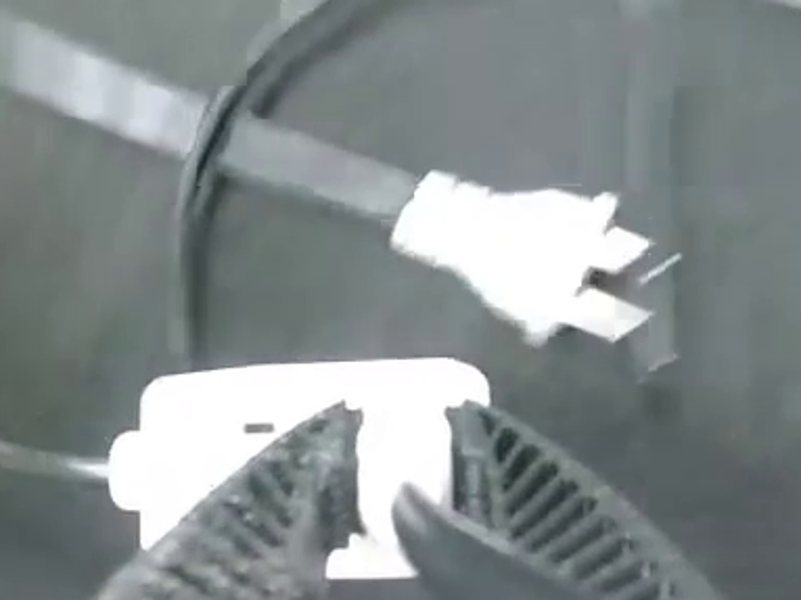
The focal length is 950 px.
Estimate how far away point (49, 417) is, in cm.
20.0
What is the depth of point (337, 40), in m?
0.21
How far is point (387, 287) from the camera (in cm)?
20.2
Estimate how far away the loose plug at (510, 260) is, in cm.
20.2
